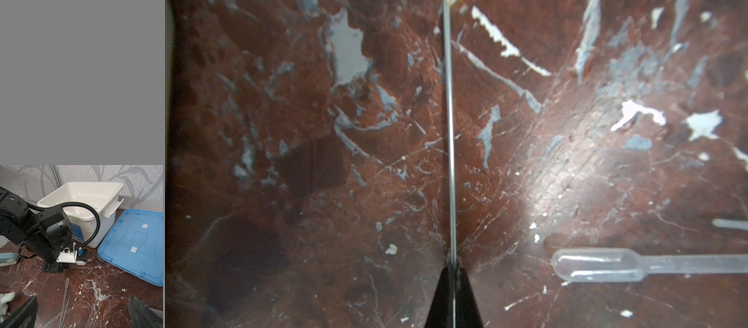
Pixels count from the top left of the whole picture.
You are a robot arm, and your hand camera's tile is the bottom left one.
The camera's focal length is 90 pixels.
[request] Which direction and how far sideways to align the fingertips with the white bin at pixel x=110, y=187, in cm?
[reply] 12.5 to the right
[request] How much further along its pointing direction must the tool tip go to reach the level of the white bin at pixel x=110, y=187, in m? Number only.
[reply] 0.388
